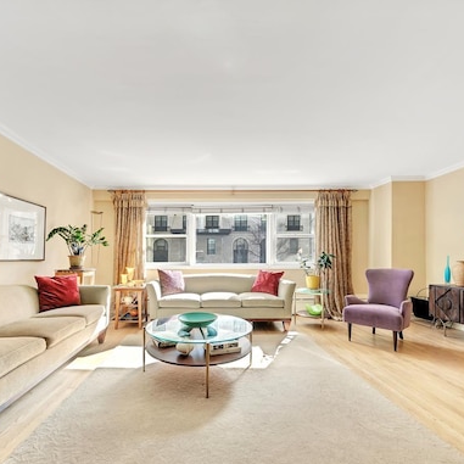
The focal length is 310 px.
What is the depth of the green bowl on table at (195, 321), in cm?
270.1
